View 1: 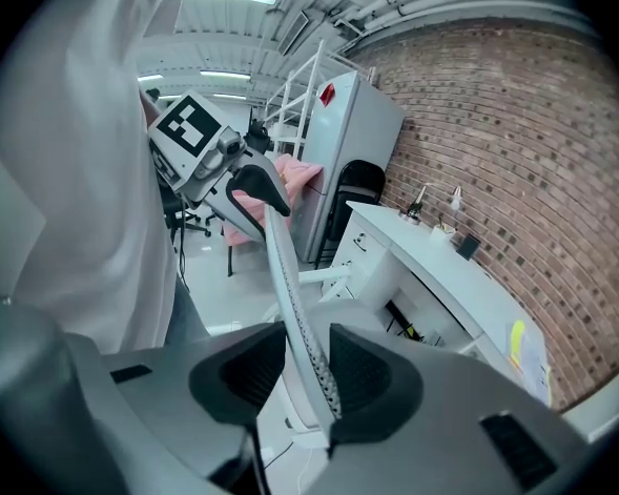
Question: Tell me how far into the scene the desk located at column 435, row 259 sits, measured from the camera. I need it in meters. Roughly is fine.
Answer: Roughly 0.55 m

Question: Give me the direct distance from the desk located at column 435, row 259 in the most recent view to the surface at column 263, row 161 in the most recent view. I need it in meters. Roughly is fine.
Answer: Roughly 0.70 m

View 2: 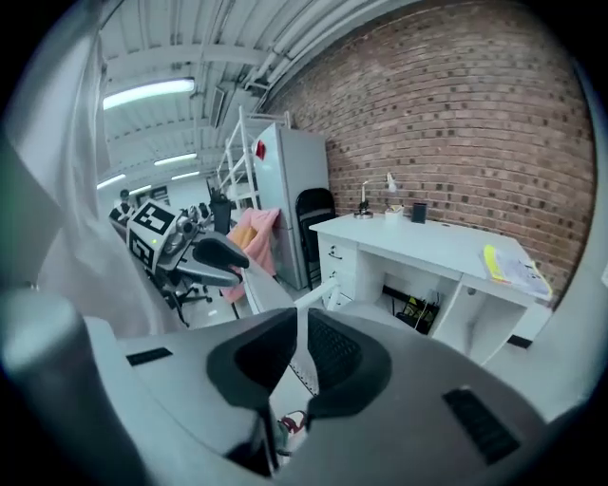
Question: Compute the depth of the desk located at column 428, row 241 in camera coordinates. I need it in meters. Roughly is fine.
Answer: Roughly 0.55 m

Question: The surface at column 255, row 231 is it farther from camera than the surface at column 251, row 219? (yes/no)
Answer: No

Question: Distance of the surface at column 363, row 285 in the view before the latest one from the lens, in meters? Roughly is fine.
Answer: Roughly 0.85 m

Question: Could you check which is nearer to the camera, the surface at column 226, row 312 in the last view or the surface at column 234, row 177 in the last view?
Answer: The surface at column 226, row 312 in the last view

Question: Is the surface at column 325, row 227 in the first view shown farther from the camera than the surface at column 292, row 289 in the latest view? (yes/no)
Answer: No

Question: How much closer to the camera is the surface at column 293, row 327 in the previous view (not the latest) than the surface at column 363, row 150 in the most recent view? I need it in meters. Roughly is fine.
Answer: 0.95 m

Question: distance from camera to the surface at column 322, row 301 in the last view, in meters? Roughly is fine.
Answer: Roughly 1.27 m

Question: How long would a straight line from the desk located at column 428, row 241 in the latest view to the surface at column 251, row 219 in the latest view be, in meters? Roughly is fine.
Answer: Roughly 1.51 m

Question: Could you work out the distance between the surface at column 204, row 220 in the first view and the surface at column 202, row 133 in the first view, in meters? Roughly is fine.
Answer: Roughly 1.98 m

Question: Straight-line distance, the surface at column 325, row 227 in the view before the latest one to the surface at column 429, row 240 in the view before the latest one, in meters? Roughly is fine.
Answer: Roughly 0.76 m

